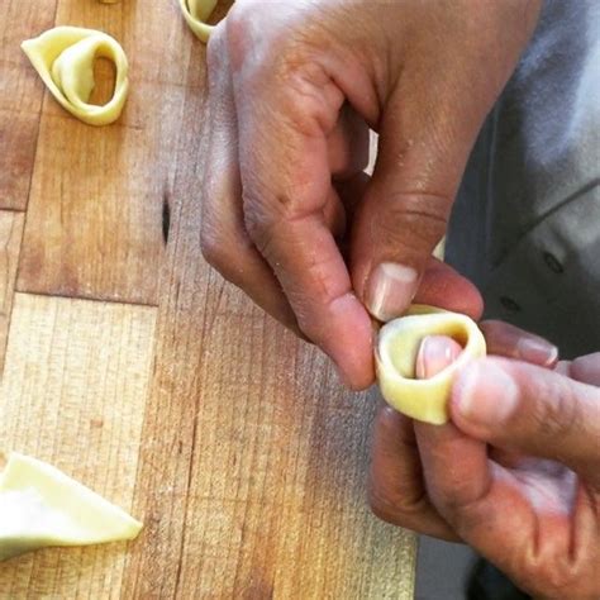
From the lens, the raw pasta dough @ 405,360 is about 40.7 cm away.
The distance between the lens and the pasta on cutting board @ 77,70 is 46.9 cm.
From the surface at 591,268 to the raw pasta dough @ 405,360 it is 7.7 cm.
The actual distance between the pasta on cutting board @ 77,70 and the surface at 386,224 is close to 12.4 cm.
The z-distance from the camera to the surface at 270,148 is 39.6 cm.
